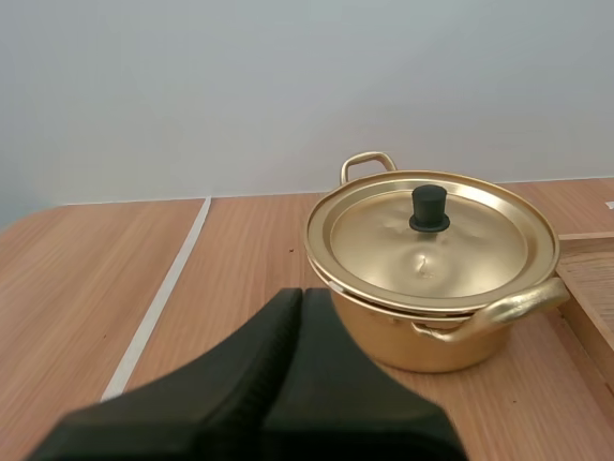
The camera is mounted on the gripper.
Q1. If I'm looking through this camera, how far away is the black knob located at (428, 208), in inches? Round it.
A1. Around 11 inches.

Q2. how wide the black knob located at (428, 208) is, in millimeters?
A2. About 20 millimeters across.

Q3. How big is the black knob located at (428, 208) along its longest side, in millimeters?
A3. Maybe 32 millimeters.

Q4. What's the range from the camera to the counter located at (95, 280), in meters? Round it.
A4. About 0.37 meters.

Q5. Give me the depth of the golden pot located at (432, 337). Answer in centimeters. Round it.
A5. The golden pot located at (432, 337) sits about 23 centimeters away.

